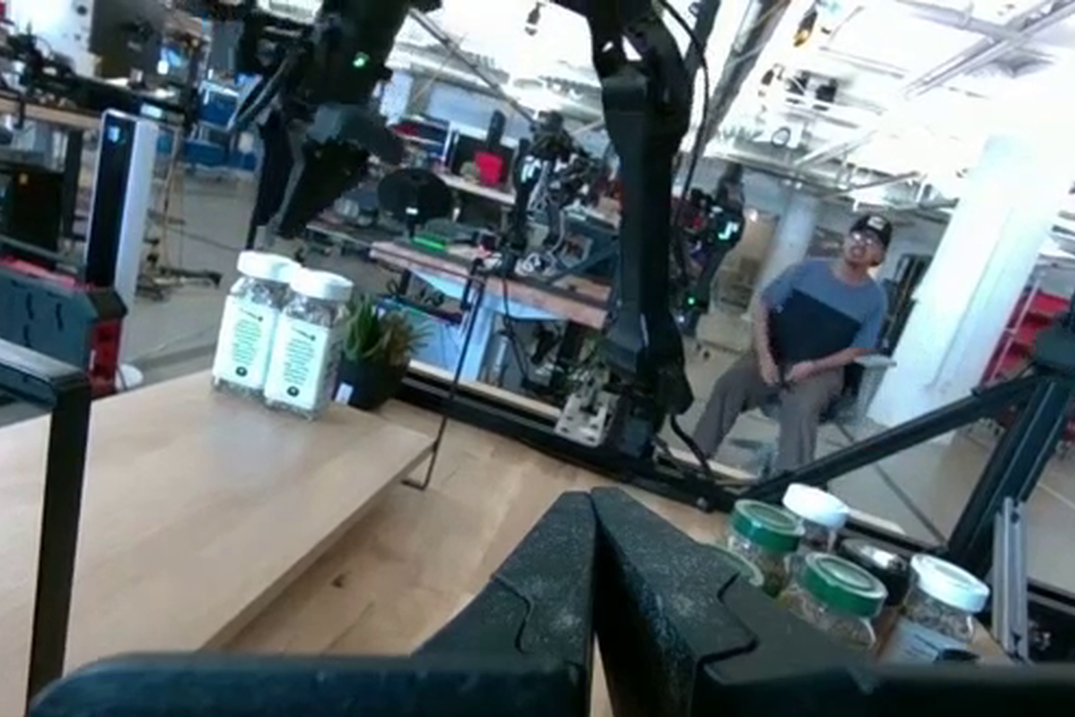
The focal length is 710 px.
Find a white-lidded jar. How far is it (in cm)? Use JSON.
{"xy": [257, 296], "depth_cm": 54.0}
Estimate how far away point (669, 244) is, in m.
0.678
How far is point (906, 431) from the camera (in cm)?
72.5
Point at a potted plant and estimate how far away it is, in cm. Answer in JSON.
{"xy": [381, 329], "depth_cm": 70.2}
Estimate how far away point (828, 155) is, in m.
4.158
